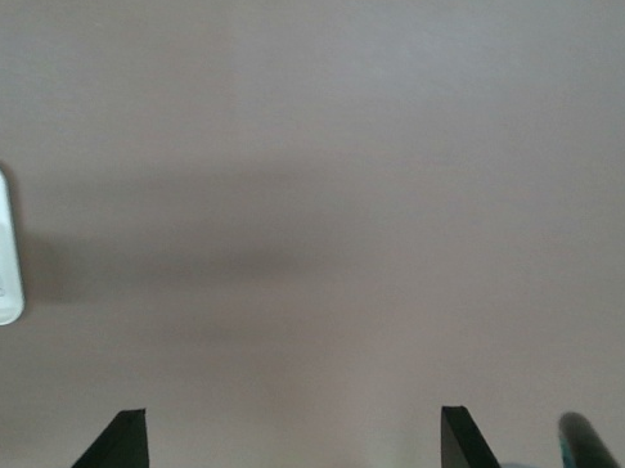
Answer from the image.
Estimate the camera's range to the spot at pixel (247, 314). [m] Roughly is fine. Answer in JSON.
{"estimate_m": 0.66}
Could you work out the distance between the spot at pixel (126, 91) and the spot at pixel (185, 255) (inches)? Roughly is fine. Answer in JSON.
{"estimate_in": 8}
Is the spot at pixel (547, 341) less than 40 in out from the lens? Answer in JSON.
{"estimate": true}
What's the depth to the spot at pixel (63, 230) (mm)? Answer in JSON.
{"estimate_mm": 641}
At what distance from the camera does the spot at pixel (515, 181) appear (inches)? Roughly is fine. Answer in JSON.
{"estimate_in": 24}
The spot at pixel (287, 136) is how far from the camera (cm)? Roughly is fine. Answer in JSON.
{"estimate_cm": 60}
